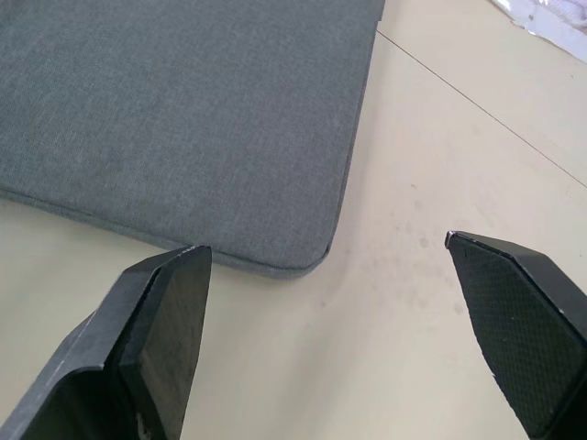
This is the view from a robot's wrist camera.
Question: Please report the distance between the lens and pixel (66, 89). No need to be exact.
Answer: About 0.17 meters from the camera.

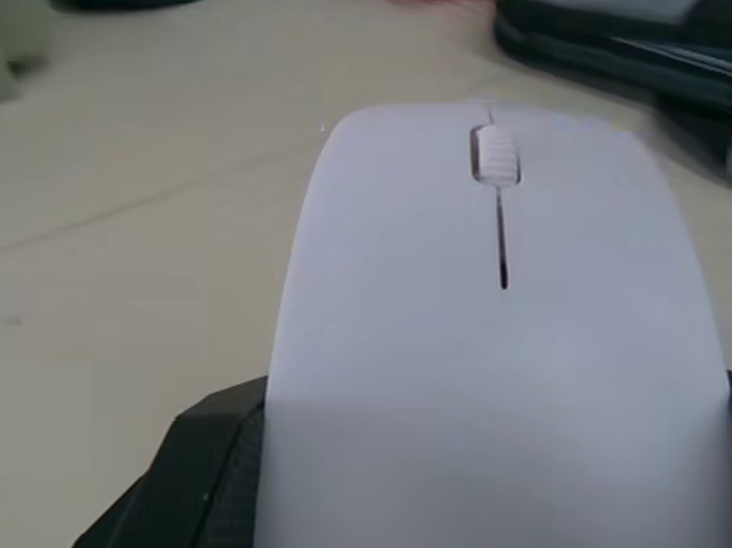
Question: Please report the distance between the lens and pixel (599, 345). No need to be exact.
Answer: About 0.08 meters from the camera.

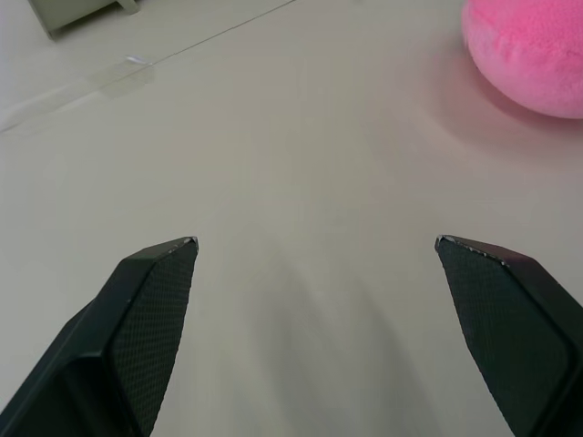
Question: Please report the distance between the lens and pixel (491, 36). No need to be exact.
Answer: About 0.18 meters from the camera.

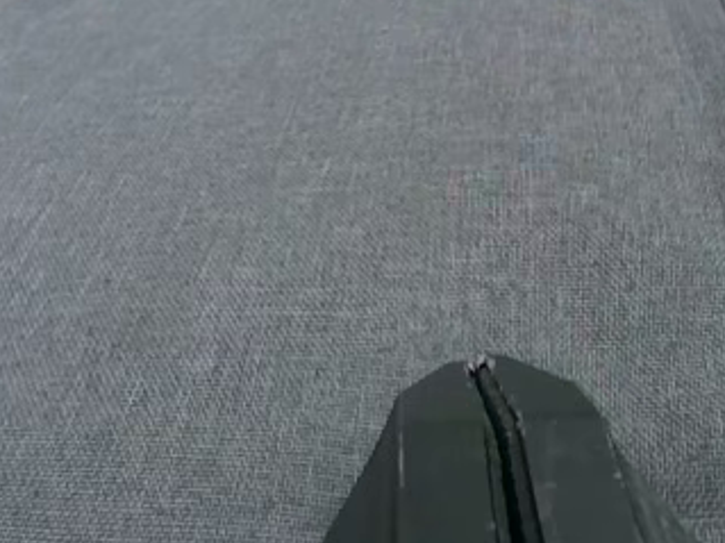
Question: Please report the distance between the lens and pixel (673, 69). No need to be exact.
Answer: About 0.15 meters from the camera.

